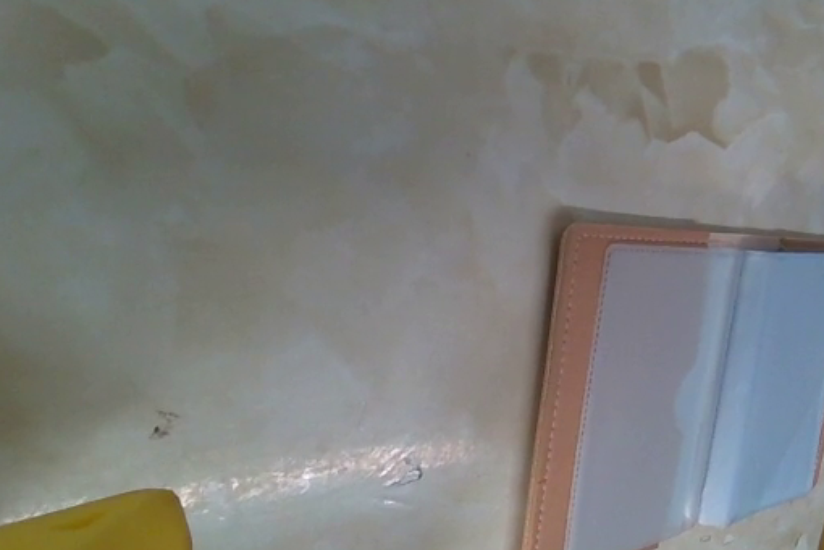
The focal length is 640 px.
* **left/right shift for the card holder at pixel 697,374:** 5.9 cm to the right
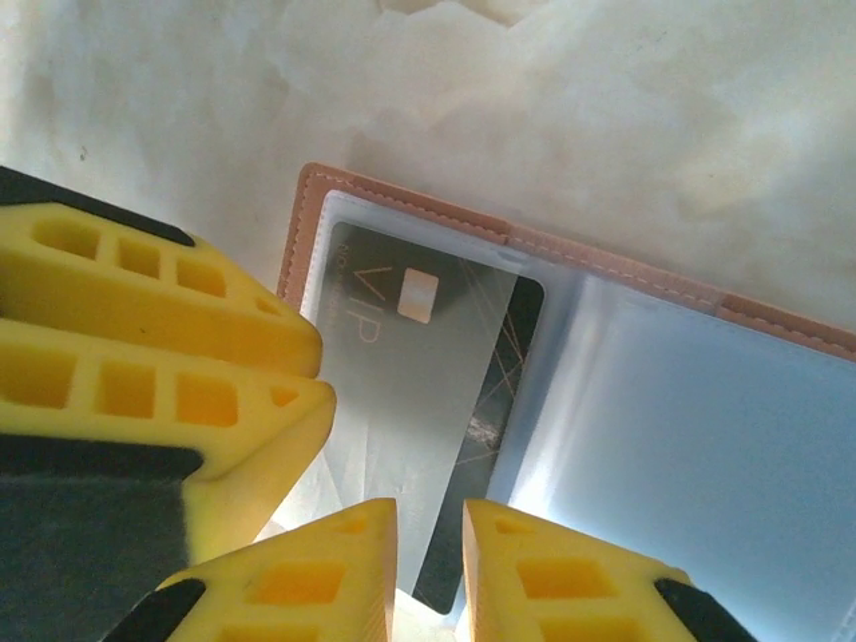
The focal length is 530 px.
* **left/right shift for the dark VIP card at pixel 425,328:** 0.1 cm to the left
